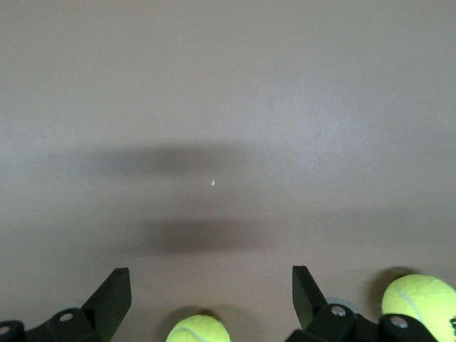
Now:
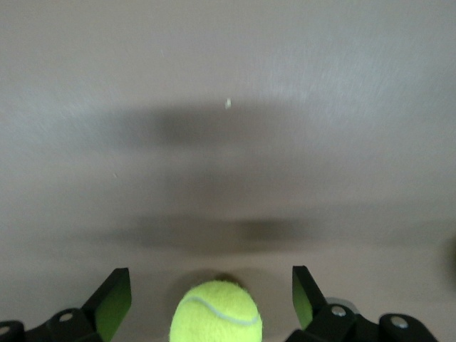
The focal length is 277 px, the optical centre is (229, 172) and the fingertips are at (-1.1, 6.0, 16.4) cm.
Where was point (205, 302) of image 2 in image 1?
[191, 330]
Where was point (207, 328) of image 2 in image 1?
out of view
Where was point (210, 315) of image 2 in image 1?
[195, 340]
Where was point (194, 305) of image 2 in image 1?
[182, 333]
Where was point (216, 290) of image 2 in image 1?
[200, 321]
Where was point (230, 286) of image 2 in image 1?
[209, 319]
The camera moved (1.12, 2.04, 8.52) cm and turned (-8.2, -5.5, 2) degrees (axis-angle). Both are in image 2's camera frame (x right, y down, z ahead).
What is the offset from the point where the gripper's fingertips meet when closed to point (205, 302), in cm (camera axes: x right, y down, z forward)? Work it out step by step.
Match in image 1: (191, 330)
Lens distortion: small, but the parallax is too slight for a reliable depth
Estimated depth ≈ 19.0 cm
Right of the camera = (x - centre x) × depth / focal length = (205 - 229) × 19.0 / 277 = -1.6 cm
Down from the camera = (y - centre y) × depth / focal length = (302 - 172) × 19.0 / 277 = 8.9 cm
Offset = (right, down, depth) - fingertips = (-1.6, 8.9, 19.0) - (-1.1, 6.0, 16.4) = (-0.5, 2.9, 2.6) cm
Between the fingers? no
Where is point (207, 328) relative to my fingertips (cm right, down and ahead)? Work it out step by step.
Match in image 1: out of view, so can't triangulate
Estimated depth ≈ 17.9 cm
Right of the camera = (x - centre x) × depth / focal length = (207 - 229) × 17.9 / 277 = -1.4 cm
Down from the camera = (y - centre y) × depth / focal length = (328 - 172) × 17.9 / 277 = 10.1 cm
Offset = (right, down, depth) - fingertips = (-1.4, 10.1, 17.9) - (-1.1, 6.0, 16.4) = (-0.3, 4.1, 1.5) cm
Between the fingers? no
